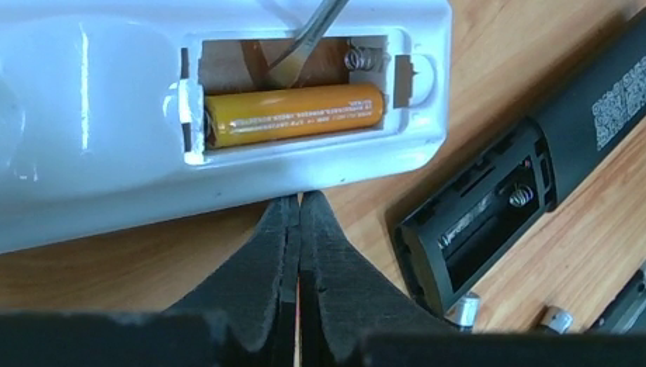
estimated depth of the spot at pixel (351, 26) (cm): 13.0
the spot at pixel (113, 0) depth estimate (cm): 9.7
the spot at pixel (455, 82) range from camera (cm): 18.5
